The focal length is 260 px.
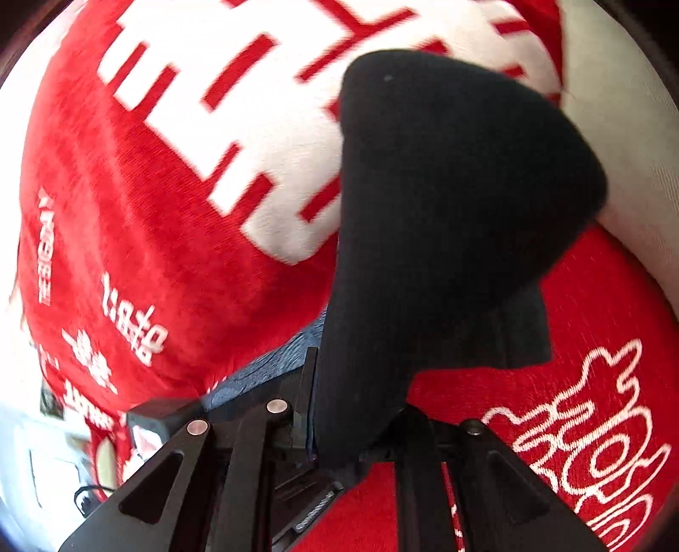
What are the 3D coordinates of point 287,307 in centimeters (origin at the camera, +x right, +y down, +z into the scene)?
(-5.4, 2.3, 29.5)

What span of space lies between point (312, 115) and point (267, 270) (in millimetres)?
155

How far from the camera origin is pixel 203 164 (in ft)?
0.642

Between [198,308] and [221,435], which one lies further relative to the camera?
[198,308]

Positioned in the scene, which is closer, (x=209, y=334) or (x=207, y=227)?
(x=207, y=227)

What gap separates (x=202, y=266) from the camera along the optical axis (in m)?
0.244

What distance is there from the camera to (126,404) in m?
0.539

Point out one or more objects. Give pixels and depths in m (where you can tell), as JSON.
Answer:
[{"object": "blue patterned waistband", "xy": [272, 361]}, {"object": "red blanket", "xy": [140, 238], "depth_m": 0.222}, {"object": "pants", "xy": [445, 204]}]

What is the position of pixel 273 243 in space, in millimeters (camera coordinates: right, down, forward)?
(-58, -42, 240)

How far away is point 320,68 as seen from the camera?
0.550 feet

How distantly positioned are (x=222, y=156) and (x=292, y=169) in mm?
65

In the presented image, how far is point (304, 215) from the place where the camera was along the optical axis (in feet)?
0.758

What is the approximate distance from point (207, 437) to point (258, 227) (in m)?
0.199

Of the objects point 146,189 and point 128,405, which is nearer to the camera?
point 146,189

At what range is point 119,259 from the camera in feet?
0.781

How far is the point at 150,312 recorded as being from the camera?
285 millimetres

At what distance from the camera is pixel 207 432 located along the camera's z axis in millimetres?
63

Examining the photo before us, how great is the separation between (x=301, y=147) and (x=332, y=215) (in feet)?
0.229
